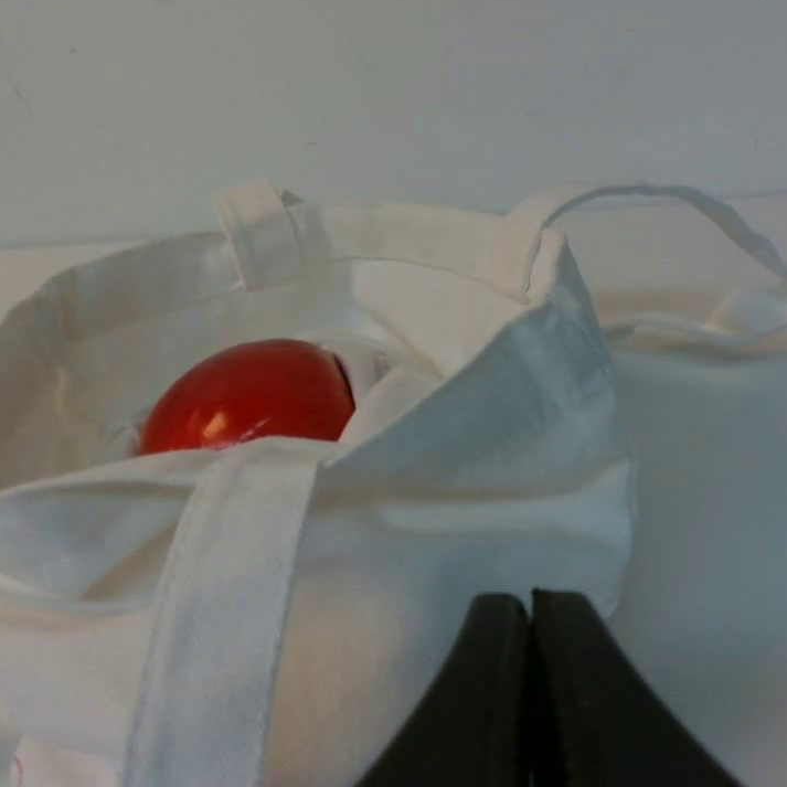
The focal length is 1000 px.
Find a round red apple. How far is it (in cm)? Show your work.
Position in the image: (267, 391)
Edges: (157, 401), (348, 386)
Apparent size = √((348 - 157)² + (401 - 386)²) = 192 px
Real size ≈ 6.4 cm
Depth = focal length × real size / apparent size = 1000 × 6.4 / 192 = 33.3 cm
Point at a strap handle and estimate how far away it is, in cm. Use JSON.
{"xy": [757, 310], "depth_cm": 39.8}
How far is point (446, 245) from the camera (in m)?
0.366
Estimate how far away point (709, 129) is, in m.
0.538
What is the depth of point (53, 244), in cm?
60.7
